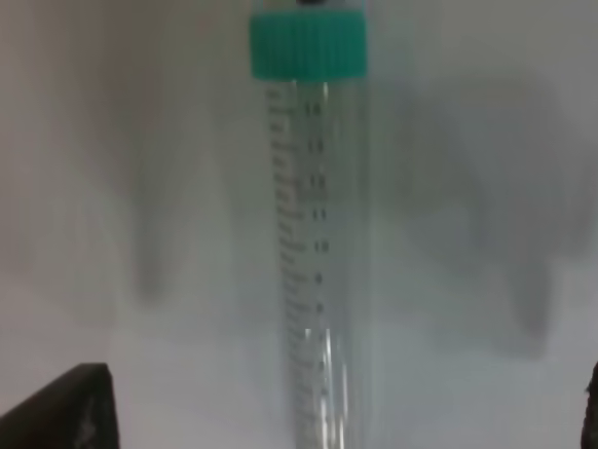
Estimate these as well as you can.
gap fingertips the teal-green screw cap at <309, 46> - 2.8 inches.
